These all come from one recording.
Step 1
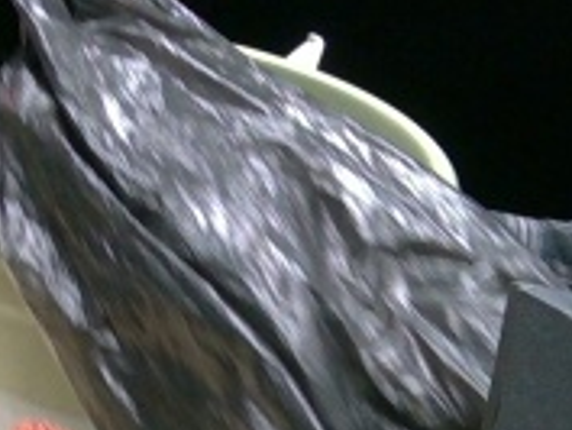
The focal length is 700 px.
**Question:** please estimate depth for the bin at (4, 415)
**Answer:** 19.8 cm.

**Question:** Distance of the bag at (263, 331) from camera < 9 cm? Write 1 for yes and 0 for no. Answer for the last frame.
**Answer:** 0

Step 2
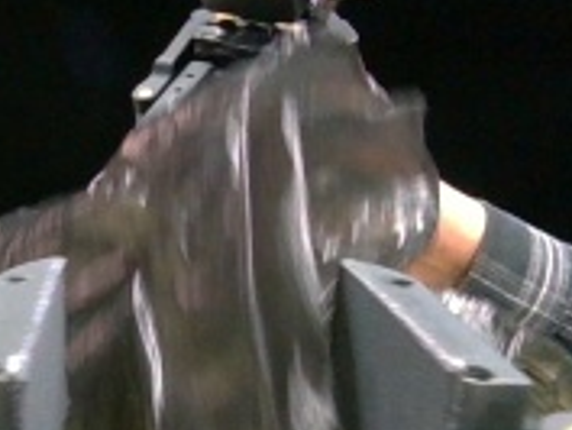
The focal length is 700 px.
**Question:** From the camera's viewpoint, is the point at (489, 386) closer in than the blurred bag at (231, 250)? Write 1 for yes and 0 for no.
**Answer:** 1

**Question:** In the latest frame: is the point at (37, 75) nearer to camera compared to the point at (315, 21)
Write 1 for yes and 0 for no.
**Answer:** 0

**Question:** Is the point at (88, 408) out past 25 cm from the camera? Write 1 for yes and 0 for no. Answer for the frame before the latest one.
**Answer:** 0

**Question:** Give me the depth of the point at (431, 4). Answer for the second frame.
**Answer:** 128.7 cm.

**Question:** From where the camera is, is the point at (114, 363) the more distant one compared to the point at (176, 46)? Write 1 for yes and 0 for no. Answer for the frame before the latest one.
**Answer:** 0

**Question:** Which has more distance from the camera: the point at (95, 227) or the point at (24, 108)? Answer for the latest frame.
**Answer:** The point at (24, 108).

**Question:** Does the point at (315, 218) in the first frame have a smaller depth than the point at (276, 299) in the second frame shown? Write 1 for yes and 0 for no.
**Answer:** 0

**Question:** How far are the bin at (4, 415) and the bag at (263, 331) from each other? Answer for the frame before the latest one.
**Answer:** 11.0 cm.

